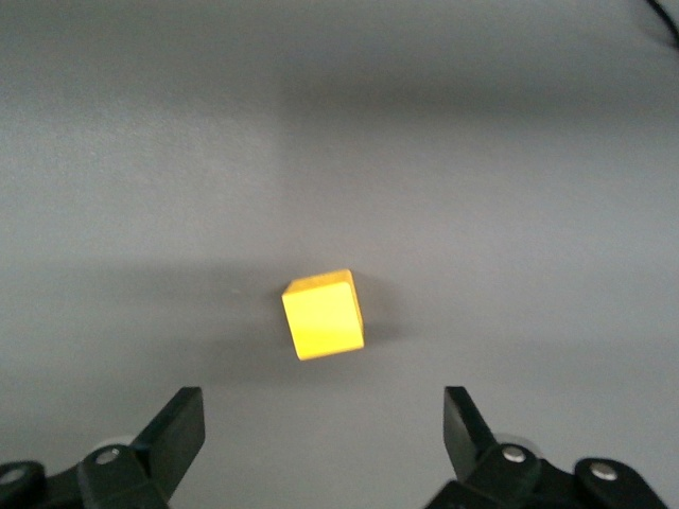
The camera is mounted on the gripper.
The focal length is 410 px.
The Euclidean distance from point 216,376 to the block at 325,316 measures 130 mm.
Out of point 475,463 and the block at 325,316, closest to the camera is point 475,463.
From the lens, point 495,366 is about 350 mm away.
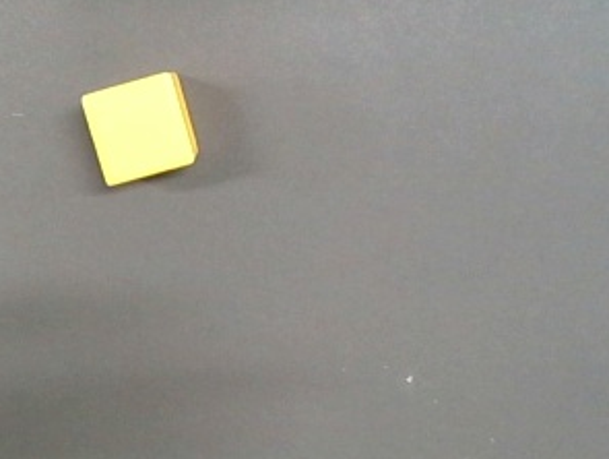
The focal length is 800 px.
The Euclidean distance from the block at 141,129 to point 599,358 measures 316 mm.
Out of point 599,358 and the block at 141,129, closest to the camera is the block at 141,129.
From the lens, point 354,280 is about 495 mm away.
